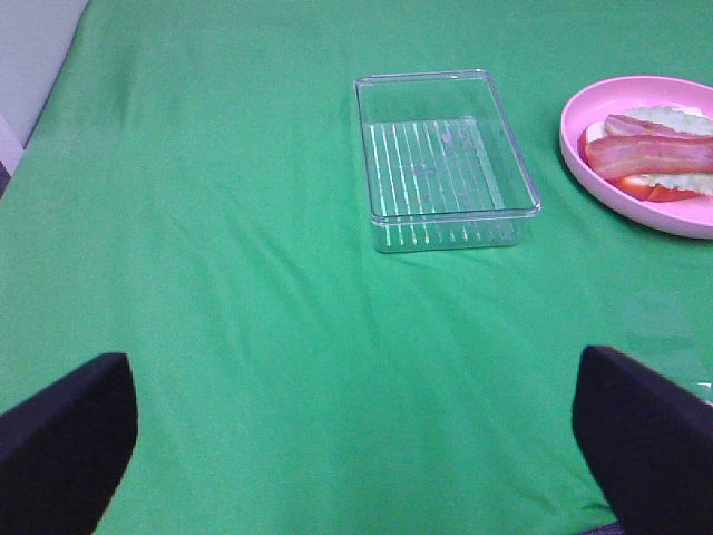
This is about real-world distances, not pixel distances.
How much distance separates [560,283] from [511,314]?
0.053 meters

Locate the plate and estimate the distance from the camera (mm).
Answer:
(575, 157), 492 mm

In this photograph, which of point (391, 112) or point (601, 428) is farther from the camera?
point (391, 112)

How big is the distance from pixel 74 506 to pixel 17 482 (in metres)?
0.019

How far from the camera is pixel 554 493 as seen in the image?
34.0 cm

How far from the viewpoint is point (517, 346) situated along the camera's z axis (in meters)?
0.403

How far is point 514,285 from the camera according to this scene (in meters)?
0.438

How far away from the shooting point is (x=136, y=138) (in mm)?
553

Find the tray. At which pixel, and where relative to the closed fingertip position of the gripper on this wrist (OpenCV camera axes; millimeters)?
[446, 229], offset (77, -43, 339)

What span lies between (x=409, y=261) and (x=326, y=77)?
0.893ft

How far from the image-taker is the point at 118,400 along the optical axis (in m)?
0.112

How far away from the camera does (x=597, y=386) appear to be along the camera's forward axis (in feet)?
0.366

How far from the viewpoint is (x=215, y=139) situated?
21.74 inches

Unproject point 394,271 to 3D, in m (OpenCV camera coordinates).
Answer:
(0.033, 0.023, 0.447)

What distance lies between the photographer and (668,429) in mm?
90

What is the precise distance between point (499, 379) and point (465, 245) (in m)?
0.120

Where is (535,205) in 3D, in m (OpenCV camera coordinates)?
(0.142, -0.029, 0.432)

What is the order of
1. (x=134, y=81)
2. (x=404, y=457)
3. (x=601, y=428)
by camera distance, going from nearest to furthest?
(x=601, y=428), (x=404, y=457), (x=134, y=81)

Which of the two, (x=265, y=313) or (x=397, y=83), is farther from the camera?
(x=397, y=83)
